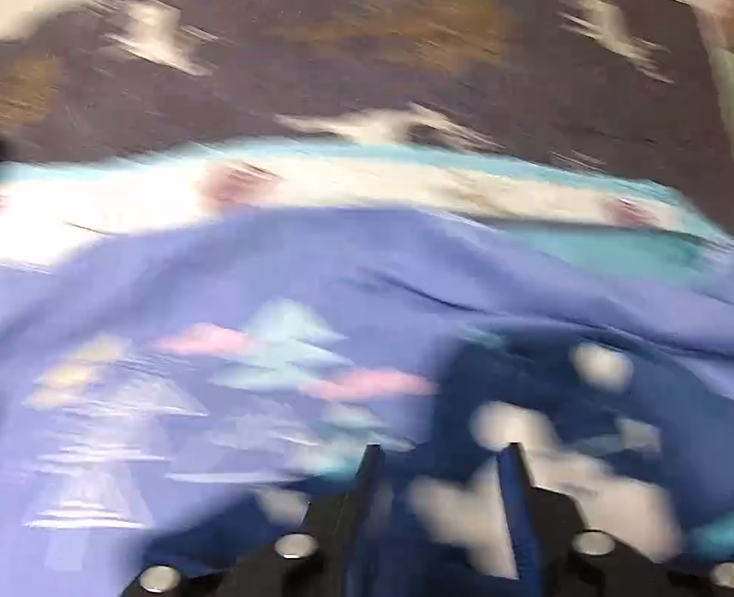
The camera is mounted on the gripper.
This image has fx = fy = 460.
Input: Ranking point [684, 236] and point [244, 32] by distance from the camera, which comes out farther?
Output: Point [244, 32].
Input: Ranking point [700, 49] and point [478, 313] by distance from the camera, which comes out farther?
Output: Point [700, 49].
Input: Ranking point [282, 58] and point [727, 283] by distance from the camera, which comes out farther?
Output: Point [282, 58].
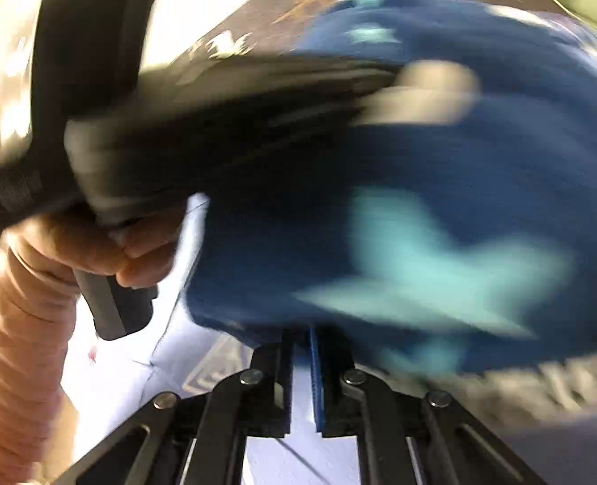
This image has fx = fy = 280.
Input: Ranking point [196, 348] and point [217, 36] by distance from the camera, which comes out farther?
Output: Point [217, 36].
Input: Ranking point [291, 362] and point [357, 409] by distance from the camera, which comes out farther?
Output: Point [291, 362].
Input: Ranking point [330, 40] and point [193, 43] by distance from the camera, which comes out farther?
Output: Point [193, 43].
